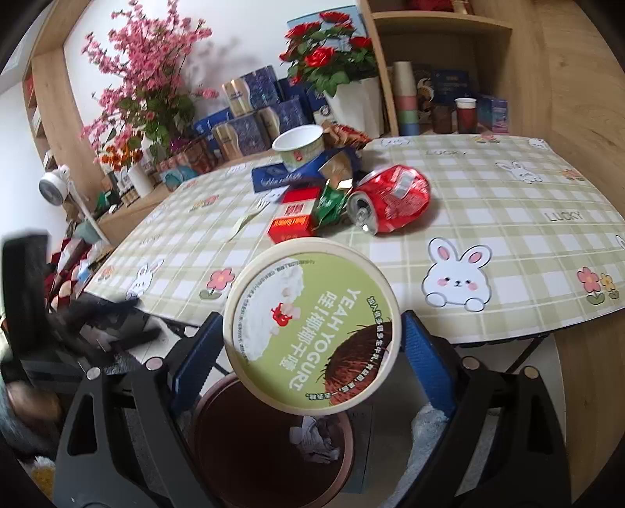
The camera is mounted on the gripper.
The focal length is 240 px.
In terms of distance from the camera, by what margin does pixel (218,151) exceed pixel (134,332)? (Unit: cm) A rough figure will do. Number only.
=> 86
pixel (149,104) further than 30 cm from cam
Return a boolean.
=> true
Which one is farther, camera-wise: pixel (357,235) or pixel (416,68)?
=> pixel (416,68)
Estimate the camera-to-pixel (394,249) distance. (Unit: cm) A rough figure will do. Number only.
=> 26
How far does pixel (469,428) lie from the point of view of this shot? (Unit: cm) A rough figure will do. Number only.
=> 4
